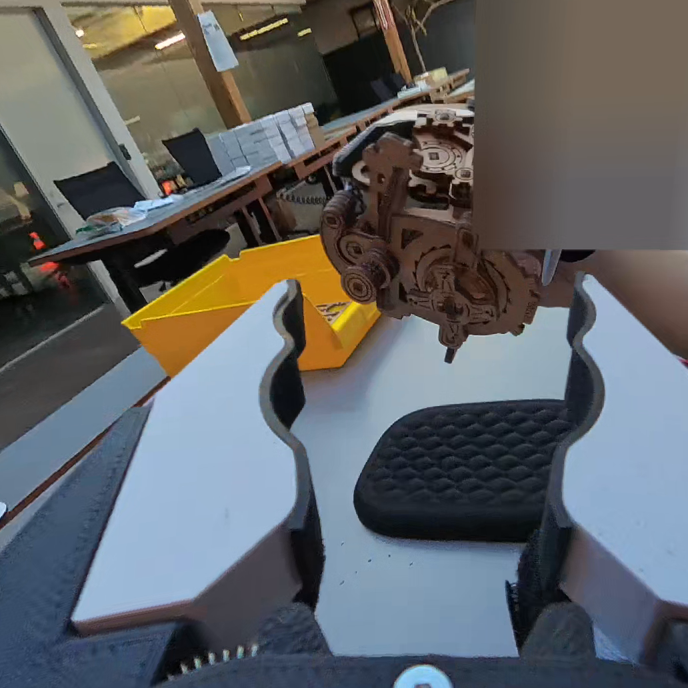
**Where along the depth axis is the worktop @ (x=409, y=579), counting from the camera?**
338 mm

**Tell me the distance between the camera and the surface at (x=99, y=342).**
4245 mm

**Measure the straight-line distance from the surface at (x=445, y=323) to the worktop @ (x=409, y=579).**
224 mm

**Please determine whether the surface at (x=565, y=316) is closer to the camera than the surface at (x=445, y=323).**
no

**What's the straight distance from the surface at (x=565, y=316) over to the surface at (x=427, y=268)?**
421 mm

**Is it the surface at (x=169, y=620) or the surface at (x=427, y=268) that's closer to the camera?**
the surface at (x=169, y=620)

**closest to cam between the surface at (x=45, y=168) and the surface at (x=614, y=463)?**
the surface at (x=614, y=463)

